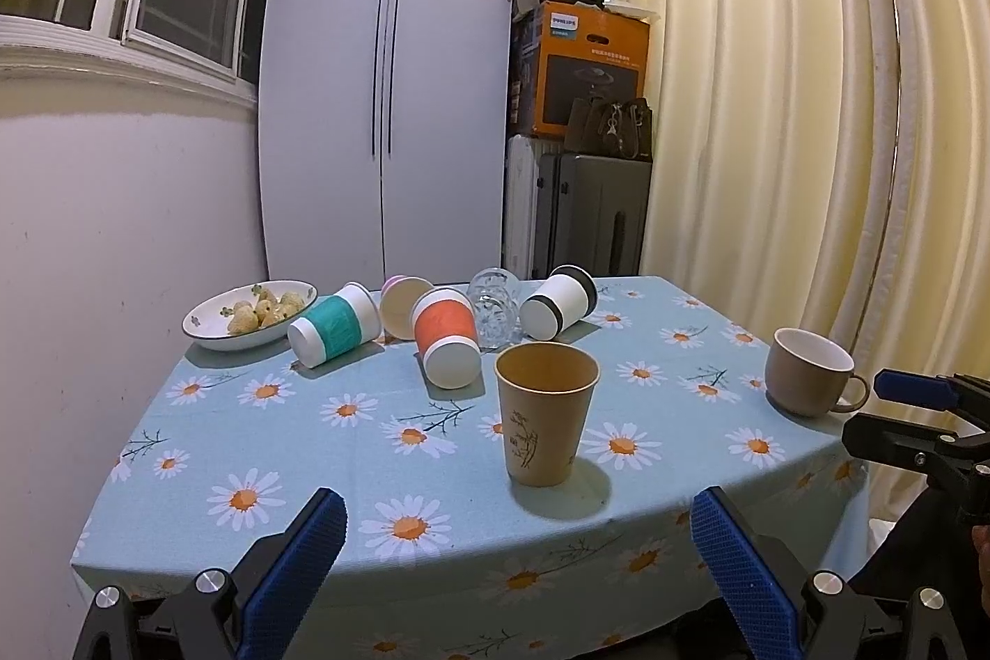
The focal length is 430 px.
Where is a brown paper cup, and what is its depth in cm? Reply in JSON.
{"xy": [544, 455], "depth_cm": 28.8}
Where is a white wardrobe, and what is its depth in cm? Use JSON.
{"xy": [335, 122], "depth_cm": 133.5}
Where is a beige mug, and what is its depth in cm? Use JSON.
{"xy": [810, 370], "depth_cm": 35.4}
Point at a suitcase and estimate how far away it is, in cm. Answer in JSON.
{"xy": [590, 220], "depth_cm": 133.1}
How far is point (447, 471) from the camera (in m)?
0.32
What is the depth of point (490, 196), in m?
1.68
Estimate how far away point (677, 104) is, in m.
1.15
